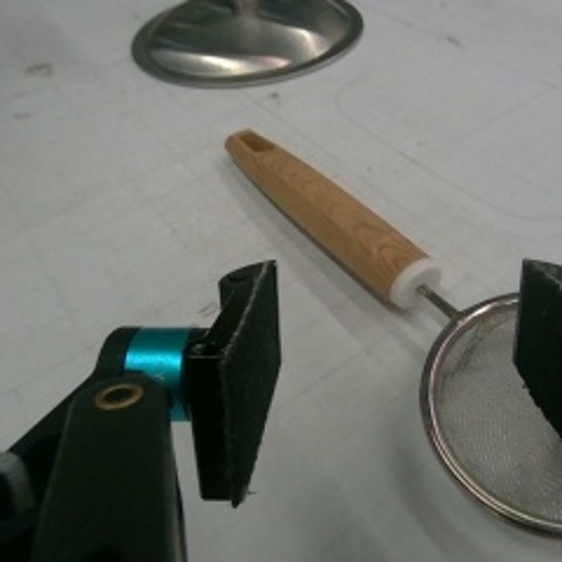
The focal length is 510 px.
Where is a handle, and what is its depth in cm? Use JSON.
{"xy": [368, 247], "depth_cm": 16.8}
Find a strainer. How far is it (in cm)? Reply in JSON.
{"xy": [499, 450], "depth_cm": 14.0}
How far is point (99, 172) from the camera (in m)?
0.237
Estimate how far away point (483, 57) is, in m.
0.295
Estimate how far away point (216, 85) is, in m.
0.284
